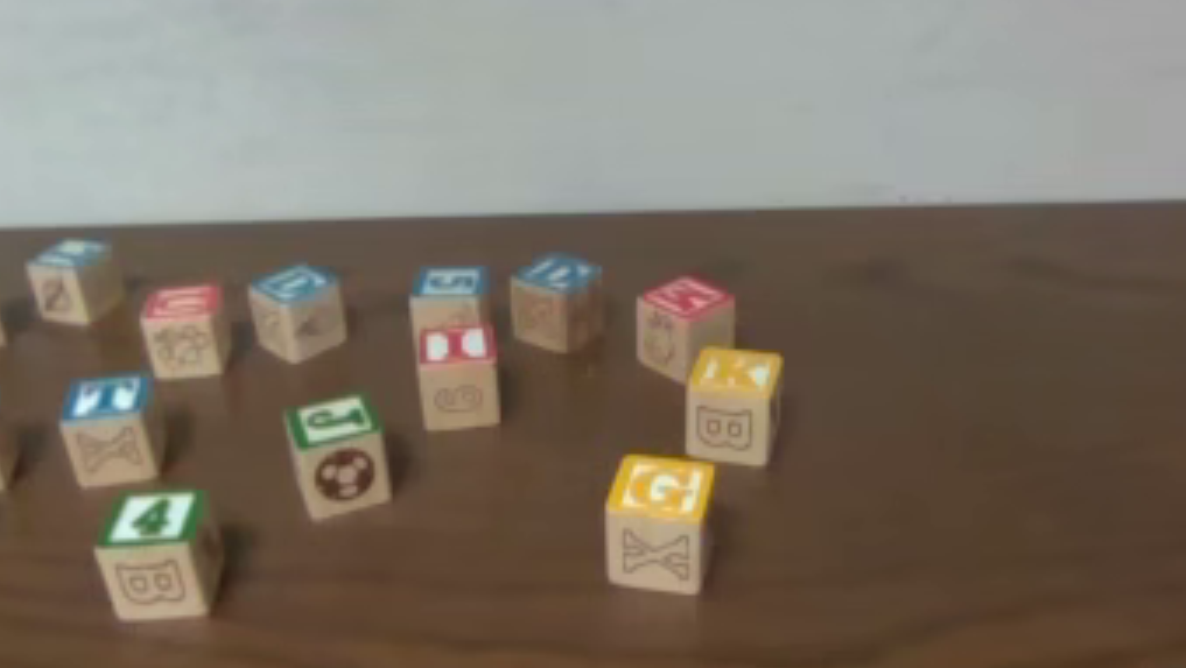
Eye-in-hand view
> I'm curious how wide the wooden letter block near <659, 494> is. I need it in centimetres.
about 3.1cm
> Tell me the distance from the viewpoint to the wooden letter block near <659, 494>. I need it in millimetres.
about 347mm
